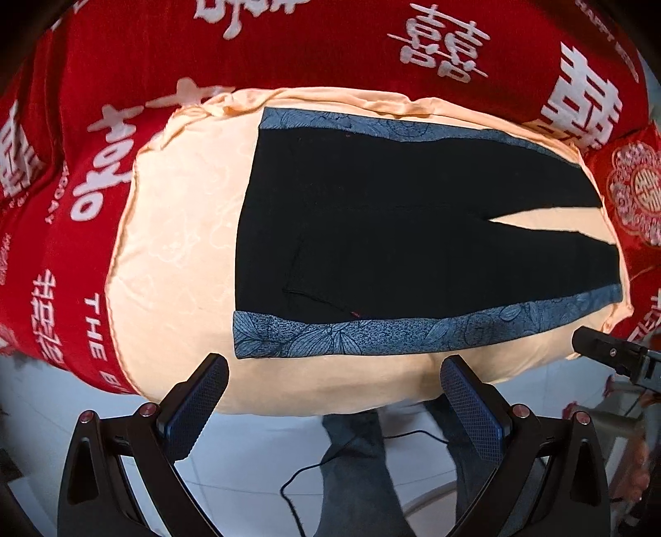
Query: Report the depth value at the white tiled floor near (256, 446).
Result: 74.7 cm
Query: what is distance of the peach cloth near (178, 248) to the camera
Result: 28.2 cm
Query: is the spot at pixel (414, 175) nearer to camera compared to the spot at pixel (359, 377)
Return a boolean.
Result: false
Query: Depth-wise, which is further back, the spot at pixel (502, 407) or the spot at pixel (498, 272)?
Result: the spot at pixel (498, 272)
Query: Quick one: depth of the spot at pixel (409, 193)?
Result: 32.6 cm
